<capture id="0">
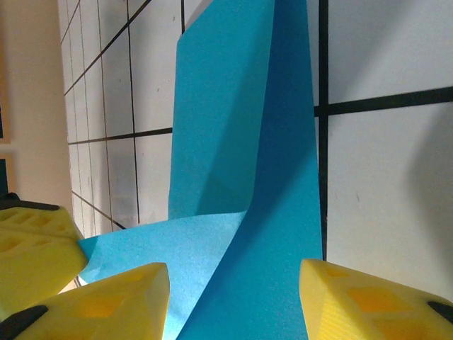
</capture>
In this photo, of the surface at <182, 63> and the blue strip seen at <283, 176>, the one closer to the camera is the blue strip seen at <283, 176>.
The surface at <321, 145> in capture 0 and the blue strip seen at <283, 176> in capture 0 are 21mm apart.
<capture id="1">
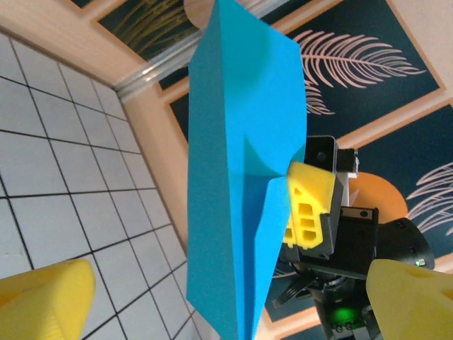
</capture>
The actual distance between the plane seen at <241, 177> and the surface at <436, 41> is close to 752mm.
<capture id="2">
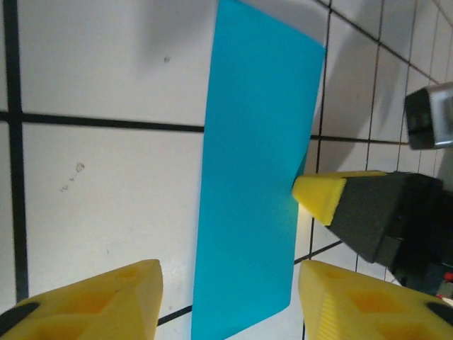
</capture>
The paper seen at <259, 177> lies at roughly 182mm from the camera.
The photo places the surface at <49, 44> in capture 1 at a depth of 568mm.
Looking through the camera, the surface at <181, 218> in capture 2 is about 146mm away.
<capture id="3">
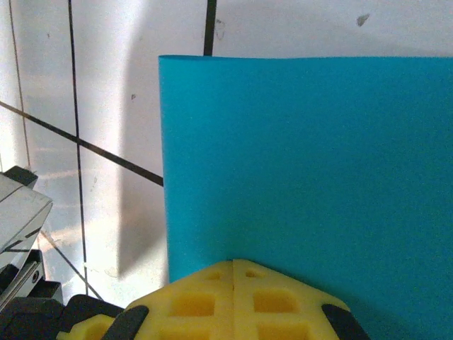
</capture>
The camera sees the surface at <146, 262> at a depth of 134mm.
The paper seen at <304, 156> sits 69mm from the camera.
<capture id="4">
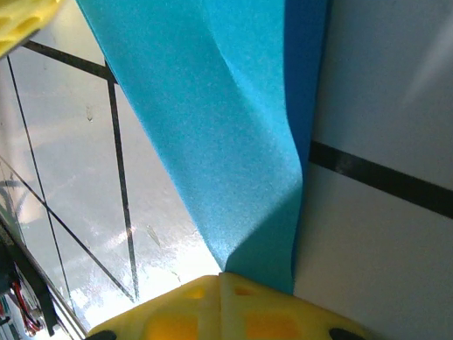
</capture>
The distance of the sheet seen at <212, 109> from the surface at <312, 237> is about 32mm.
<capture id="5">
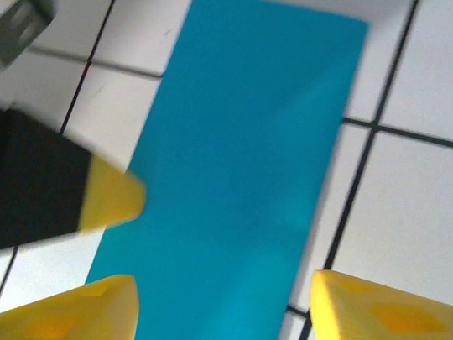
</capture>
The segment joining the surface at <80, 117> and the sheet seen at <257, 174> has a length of 141mm.
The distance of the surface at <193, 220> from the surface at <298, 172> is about 61mm.
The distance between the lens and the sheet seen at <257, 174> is 178mm.
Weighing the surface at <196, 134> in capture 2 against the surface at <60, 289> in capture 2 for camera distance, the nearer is the surface at <60, 289> in capture 2.
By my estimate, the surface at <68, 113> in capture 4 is 133mm from the camera.
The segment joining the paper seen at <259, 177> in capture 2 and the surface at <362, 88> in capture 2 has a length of 164mm.
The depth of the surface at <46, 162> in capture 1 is 429mm.
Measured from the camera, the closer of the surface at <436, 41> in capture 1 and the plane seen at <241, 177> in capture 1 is the plane seen at <241, 177> in capture 1.
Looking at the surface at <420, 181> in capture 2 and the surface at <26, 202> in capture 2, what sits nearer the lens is the surface at <26, 202> in capture 2.
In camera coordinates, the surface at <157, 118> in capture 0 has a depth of 214mm.
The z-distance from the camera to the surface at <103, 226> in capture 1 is 483mm.
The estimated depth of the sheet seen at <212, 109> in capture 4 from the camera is 72mm.
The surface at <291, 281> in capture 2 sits 223mm from the camera.
